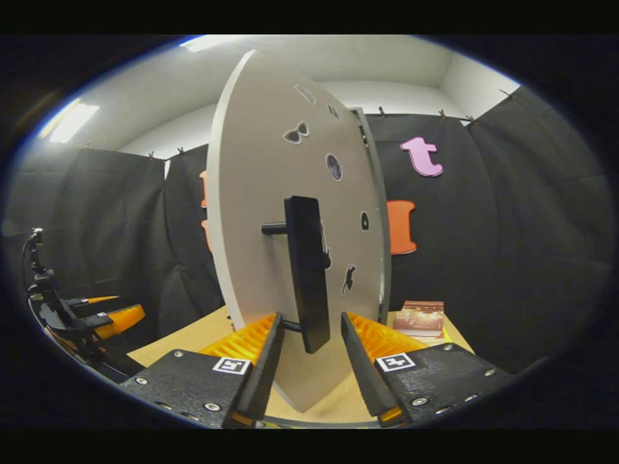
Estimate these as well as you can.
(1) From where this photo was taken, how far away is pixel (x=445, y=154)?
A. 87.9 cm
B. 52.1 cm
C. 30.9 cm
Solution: A.
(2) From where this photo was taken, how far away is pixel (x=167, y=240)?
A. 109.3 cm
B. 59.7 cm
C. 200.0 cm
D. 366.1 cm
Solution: A.
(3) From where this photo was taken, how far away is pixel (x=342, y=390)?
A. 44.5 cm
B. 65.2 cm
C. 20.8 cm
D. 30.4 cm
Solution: A.
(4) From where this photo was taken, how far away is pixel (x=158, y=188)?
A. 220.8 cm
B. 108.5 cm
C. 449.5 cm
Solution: B.
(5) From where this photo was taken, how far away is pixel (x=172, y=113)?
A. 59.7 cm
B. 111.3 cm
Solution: B.
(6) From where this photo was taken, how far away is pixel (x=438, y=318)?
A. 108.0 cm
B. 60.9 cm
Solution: B.
